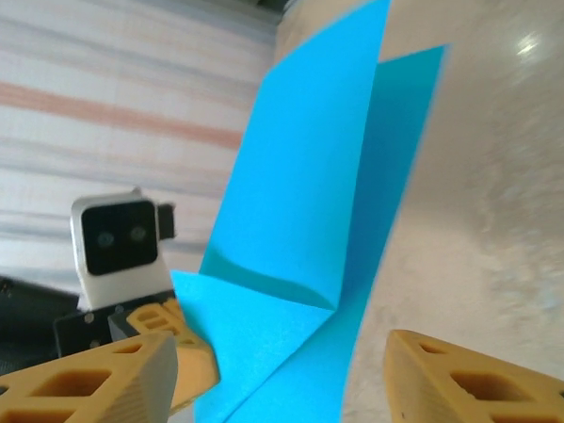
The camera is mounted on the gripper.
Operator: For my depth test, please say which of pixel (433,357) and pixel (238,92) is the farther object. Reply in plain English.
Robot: Pixel (238,92) is the farther one.
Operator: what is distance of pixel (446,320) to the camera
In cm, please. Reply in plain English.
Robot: The camera is 29.1 cm from pixel (446,320).
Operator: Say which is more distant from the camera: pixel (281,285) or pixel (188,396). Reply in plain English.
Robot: Pixel (188,396) is the more distant one.
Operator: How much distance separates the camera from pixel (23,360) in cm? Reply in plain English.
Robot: The camera is 23.6 cm from pixel (23,360).
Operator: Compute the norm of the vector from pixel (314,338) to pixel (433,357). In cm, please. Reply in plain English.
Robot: About 5.3 cm apart.
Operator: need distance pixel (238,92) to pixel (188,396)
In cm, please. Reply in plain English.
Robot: Approximately 67.1 cm.
